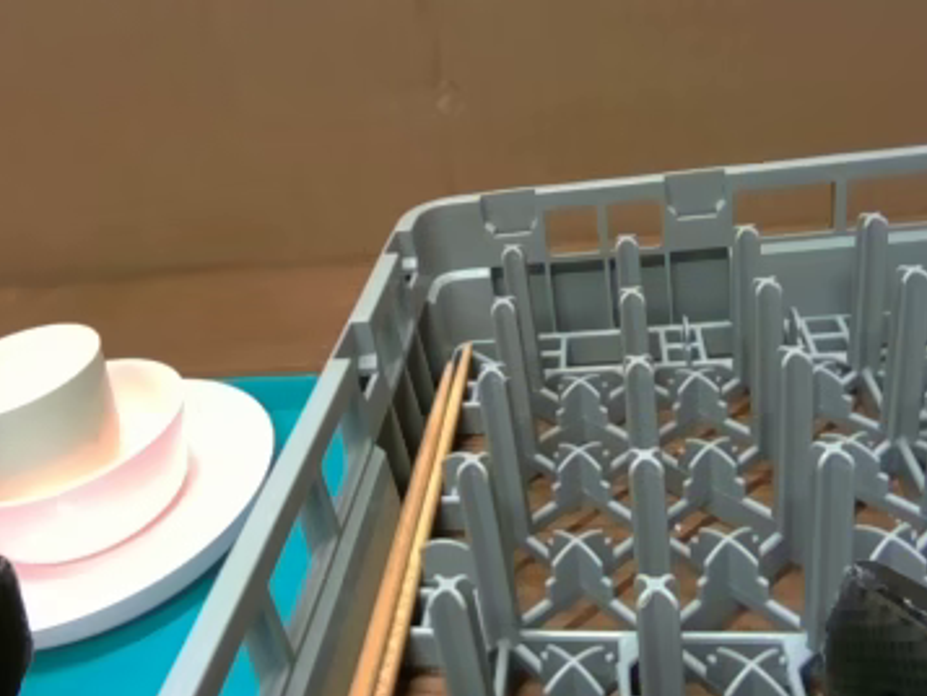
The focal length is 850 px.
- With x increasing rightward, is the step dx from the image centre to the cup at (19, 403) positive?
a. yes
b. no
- b.
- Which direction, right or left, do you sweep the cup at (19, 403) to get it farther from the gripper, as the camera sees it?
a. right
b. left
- b.
